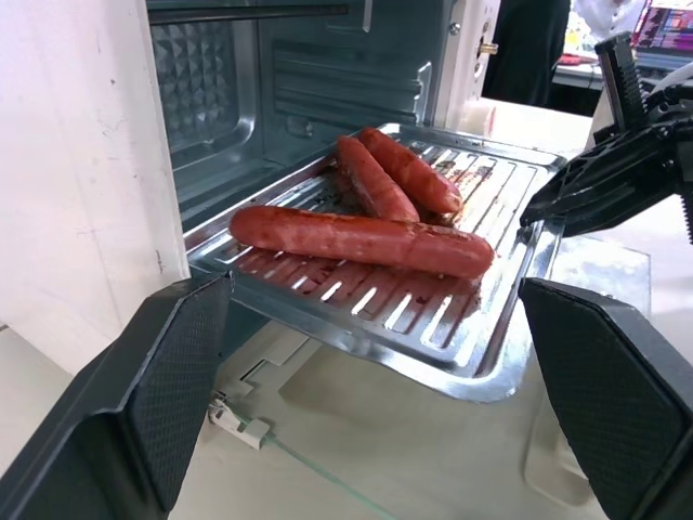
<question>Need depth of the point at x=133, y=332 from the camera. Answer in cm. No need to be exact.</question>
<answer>7 cm</answer>
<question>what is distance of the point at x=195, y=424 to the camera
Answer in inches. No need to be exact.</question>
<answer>3 in</answer>
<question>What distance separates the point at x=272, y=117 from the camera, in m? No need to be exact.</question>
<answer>0.42 m</answer>
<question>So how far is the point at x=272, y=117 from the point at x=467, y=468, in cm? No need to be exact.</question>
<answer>36 cm</answer>
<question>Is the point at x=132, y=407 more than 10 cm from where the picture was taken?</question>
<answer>no</answer>
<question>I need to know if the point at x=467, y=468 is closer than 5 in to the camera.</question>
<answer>no</answer>
